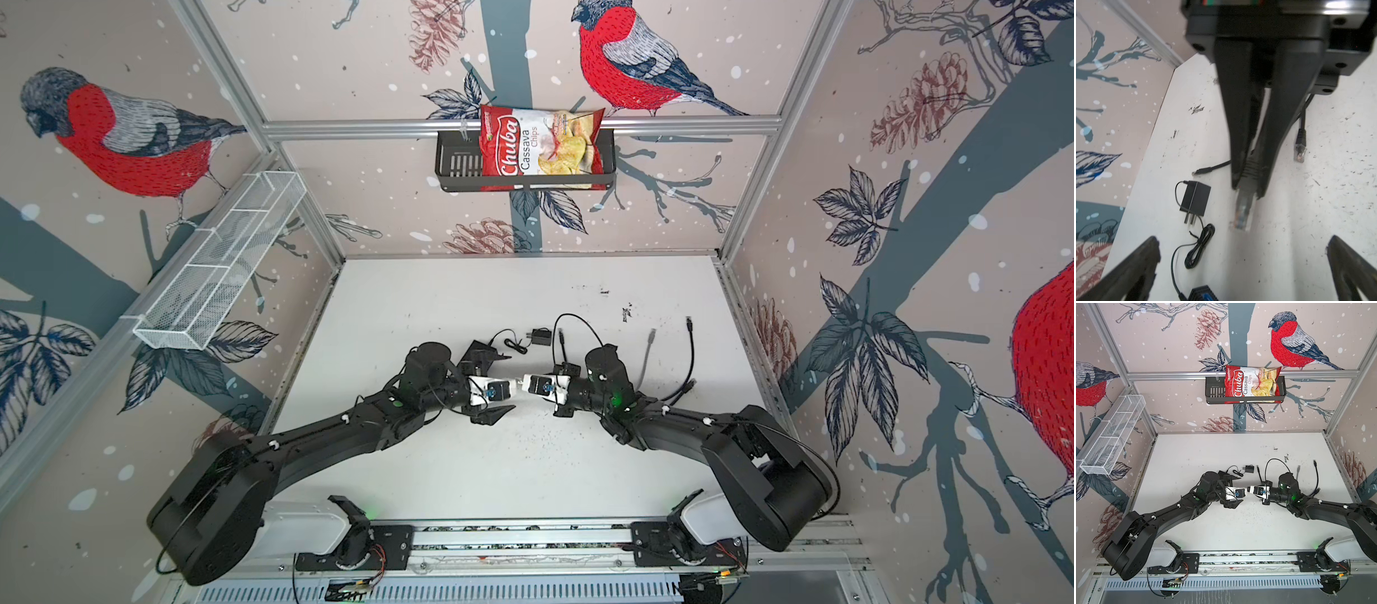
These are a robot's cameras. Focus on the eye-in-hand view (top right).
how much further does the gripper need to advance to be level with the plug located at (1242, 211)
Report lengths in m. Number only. 0.009
